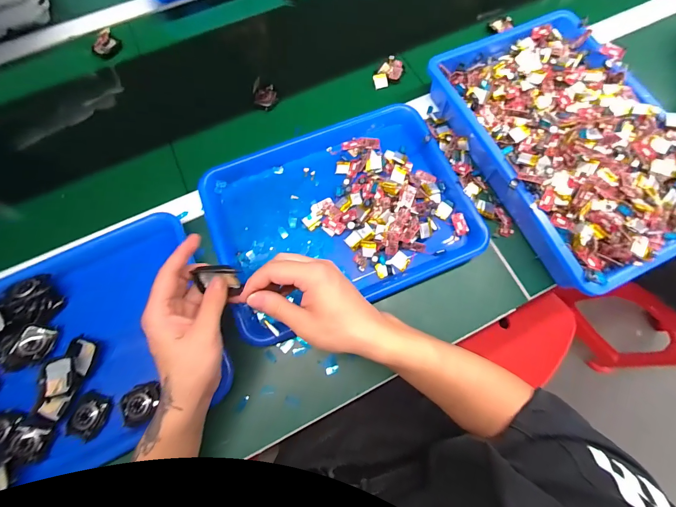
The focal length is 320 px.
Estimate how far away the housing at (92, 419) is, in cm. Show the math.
Opposite edges: (101, 394), (80, 438)
Actual span ~ 5.6 cm
Span in pixels = sqrt((101 - 80)**2 + (438 - 394)**2) = 49 px
Depth = focal length * actual span / span in pixels = 320 * 5.6 / 49 = 36.6 cm
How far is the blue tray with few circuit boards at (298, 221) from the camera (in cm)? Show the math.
Opposite edges: (219, 263), (449, 164)
Actual span ~ 34.0 cm
Span in pixels = sqrt((449 - 219)**2 + (263 - 164)**2) = 250 px
Depth = focal length * actual span / span in pixels = 320 * 34.0 / 250 = 43.5 cm
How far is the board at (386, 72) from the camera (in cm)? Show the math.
Opposite edges: (401, 60), (375, 90)
Actual span ~ 6.5 cm
Span in pixels = sqrt((401 - 375)**2 + (90 - 60)**2) = 40 px
Depth = focal length * actual span / span in pixels = 320 * 6.5 / 40 = 52.0 cm
